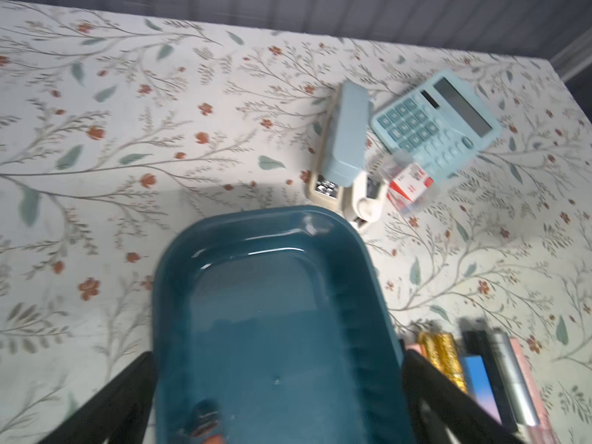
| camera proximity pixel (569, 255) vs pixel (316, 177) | Pixel (316, 177) |
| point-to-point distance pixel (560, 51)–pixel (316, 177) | 67 cm |
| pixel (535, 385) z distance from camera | 29 cm |
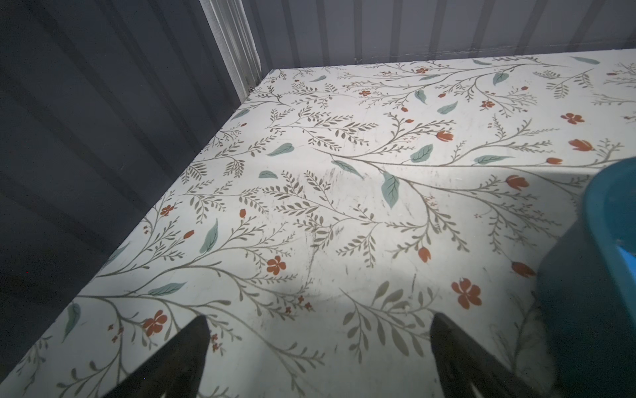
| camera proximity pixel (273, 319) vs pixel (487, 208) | Pixel (273, 319) |
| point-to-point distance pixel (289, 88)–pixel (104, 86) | 22 cm |
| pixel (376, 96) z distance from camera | 30 cm |
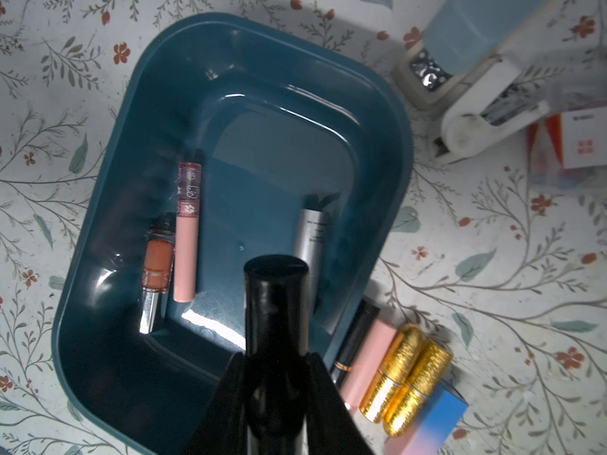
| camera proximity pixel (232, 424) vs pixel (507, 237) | Pixel (232, 424) |
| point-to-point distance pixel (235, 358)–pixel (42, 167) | 26 cm |
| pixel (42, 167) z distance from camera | 21 cm |
